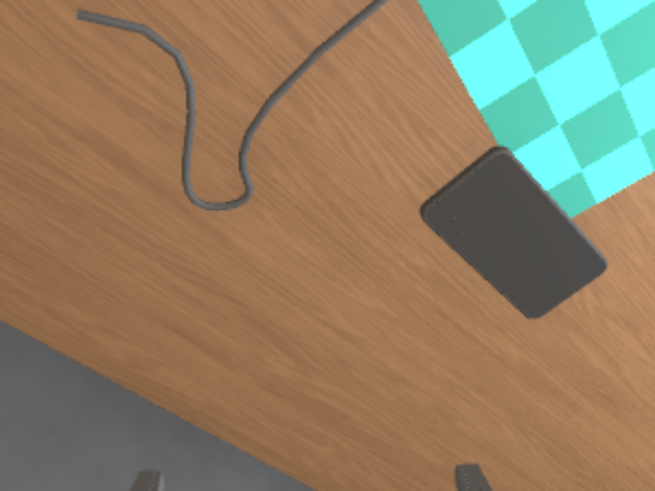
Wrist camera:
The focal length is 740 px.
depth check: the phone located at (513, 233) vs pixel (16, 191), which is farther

the phone located at (513, 233)

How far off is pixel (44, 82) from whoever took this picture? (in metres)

approximately 0.390m

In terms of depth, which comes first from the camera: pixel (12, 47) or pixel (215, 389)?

pixel (12, 47)

